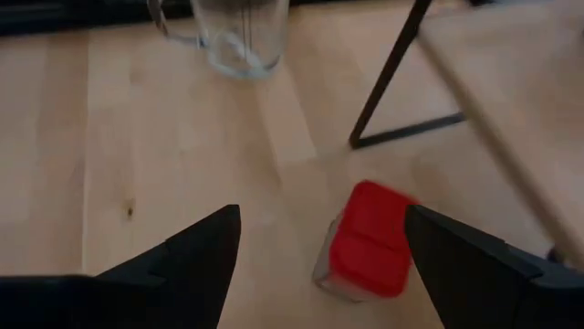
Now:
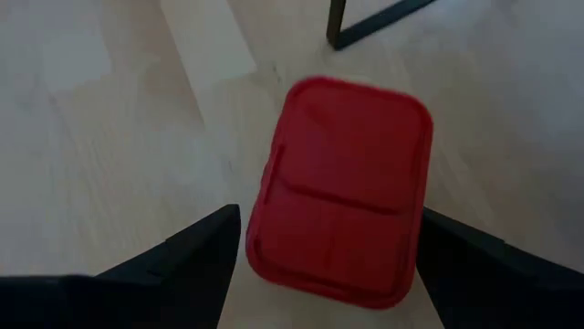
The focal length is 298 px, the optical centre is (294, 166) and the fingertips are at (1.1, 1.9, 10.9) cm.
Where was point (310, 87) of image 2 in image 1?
[367, 188]
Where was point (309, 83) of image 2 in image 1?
[367, 186]
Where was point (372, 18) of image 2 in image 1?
[387, 133]
